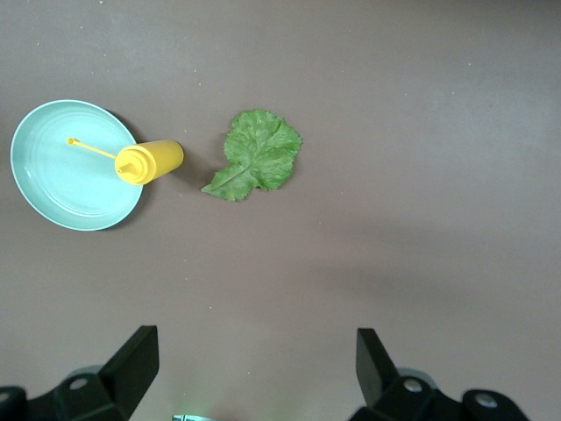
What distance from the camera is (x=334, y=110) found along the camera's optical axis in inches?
20.41

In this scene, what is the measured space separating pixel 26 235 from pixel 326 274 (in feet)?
1.669

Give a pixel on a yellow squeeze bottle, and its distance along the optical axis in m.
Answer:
[152,160], 0.400 m

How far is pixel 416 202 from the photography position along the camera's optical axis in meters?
0.557

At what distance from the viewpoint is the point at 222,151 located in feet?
1.747

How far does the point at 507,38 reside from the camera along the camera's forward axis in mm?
496

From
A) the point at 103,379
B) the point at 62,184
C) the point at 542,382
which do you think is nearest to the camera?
the point at 103,379

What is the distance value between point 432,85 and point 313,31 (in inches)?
7.76

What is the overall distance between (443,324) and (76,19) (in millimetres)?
772

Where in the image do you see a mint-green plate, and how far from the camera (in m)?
(62,175), 0.531 m

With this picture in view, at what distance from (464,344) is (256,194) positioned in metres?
0.476

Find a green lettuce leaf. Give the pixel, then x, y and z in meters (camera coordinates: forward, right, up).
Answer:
(258, 155), at (0.526, -0.038, 0.087)

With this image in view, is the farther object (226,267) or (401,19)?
(226,267)

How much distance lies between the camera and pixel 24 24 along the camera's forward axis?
483 mm

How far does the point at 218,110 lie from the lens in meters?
0.516

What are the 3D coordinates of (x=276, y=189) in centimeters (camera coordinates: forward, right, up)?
(54.8, -1.0, 3.7)

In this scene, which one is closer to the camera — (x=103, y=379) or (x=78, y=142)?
(x=103, y=379)

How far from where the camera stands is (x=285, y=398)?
651 millimetres

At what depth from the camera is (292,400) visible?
0.652 m

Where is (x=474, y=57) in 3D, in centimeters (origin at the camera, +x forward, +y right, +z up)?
(50.2, 28.7, 23.1)
